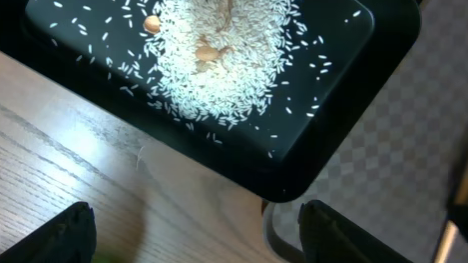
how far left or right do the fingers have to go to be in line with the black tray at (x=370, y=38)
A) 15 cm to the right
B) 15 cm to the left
A) 15 cm to the right
